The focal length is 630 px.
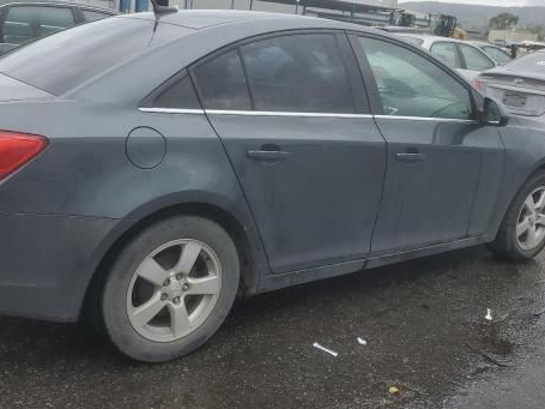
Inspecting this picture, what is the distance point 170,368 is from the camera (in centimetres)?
289

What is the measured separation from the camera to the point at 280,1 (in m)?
36.4

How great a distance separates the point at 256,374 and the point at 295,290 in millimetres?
1014

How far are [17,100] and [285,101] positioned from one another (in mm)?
1264

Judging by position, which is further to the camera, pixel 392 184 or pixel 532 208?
pixel 532 208

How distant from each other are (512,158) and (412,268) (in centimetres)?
99

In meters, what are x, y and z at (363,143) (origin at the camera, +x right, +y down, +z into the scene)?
(0.47, -0.32, 3.32)

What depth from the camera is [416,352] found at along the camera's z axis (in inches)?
130

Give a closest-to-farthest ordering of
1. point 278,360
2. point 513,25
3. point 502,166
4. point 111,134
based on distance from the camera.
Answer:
point 111,134
point 278,360
point 502,166
point 513,25

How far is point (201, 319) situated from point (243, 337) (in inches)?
14.5

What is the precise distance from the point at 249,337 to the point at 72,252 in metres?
1.15

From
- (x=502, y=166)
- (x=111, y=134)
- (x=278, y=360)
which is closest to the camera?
(x=111, y=134)

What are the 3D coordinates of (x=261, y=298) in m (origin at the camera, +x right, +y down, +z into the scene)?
(-0.07, 0.55, 3.75)

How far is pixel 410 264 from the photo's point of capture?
4.56m

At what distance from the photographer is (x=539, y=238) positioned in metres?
4.76

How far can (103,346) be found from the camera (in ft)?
9.82

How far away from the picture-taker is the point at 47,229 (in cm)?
243

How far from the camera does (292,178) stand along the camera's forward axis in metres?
3.07

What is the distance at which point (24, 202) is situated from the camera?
2.38m

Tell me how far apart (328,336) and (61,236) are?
1.56 metres

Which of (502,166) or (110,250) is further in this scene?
(502,166)

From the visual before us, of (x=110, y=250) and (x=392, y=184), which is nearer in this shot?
(x=110, y=250)

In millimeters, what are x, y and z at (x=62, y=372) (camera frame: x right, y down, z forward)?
(-930, 744, 2764)
